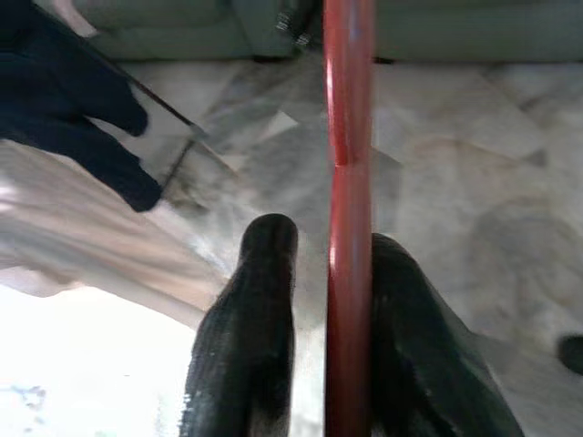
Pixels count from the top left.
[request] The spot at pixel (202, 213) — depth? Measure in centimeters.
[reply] About 112.1 centimeters.
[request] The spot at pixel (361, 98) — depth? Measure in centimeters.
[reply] About 6.6 centimeters.
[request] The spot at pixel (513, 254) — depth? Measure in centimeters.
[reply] About 79.7 centimeters.
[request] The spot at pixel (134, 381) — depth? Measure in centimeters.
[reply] About 95.5 centimeters.
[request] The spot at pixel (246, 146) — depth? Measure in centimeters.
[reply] About 118.7 centimeters.
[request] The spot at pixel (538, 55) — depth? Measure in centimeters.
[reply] About 88.4 centimeters.
